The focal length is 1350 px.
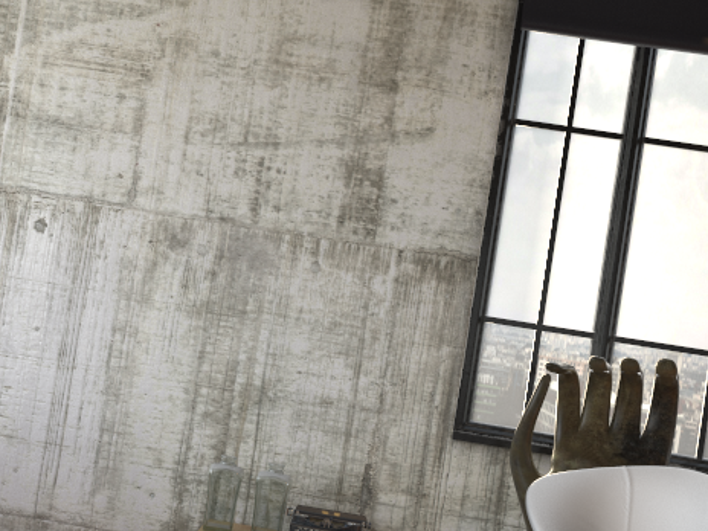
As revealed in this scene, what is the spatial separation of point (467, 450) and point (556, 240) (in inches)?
46.4

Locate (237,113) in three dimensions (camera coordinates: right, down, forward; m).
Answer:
(-0.61, -0.79, 7.01)

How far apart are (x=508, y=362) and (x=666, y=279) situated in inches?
35.6

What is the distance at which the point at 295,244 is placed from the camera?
6.97 m

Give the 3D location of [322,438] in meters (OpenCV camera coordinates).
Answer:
(-0.16, 0.89, 6.91)

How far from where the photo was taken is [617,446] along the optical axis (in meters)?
6.45

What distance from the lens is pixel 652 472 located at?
5818 millimetres

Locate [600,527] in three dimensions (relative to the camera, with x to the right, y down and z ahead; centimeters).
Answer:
(102, 109, 571)

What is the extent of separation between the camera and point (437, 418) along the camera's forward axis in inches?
272

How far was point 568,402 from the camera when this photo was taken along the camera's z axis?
21.4 feet

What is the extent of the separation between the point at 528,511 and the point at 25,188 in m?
3.14

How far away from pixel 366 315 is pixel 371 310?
3cm

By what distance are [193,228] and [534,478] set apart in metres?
2.14

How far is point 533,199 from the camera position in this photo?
7096 millimetres

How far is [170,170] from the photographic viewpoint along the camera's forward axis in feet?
23.0

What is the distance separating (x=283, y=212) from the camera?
6981 millimetres

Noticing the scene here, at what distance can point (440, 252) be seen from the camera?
6970 millimetres

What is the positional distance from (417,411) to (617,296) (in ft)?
3.88
